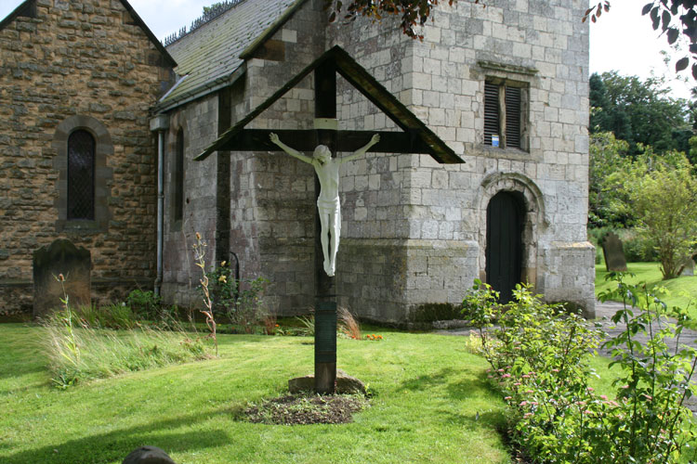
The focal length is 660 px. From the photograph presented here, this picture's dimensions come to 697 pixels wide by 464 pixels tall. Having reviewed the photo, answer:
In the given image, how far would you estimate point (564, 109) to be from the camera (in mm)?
13688

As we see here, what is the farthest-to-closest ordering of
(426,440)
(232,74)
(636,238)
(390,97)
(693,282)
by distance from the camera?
1. (636,238)
2. (693,282)
3. (232,74)
4. (390,97)
5. (426,440)

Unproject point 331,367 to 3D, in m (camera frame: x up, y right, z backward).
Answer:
(-1.31, -0.17, -6.40)

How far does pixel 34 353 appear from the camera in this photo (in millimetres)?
9328

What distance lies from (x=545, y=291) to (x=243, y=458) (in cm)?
954

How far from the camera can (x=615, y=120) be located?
1714 inches

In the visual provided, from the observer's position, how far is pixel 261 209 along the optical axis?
44.8ft

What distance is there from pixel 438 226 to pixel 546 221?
8.66ft

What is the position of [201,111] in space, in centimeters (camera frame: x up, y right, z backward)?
(278, -340, -1529)

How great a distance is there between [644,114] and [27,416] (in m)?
44.0

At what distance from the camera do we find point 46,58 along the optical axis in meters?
16.0

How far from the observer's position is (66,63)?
1617cm

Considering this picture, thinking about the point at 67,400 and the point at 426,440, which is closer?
the point at 426,440

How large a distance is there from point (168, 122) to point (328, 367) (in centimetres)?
1177

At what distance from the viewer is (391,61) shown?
12.4m

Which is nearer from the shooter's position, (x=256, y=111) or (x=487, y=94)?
(x=256, y=111)

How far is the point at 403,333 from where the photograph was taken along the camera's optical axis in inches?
440

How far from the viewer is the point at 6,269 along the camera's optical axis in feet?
50.7

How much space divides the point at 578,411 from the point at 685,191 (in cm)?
1727

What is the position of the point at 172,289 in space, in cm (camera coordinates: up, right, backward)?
(-142, -438, -1648)

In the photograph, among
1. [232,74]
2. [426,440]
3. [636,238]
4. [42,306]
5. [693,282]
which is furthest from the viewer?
[636,238]

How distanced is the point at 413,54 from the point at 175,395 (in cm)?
773

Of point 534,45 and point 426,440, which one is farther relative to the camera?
point 534,45
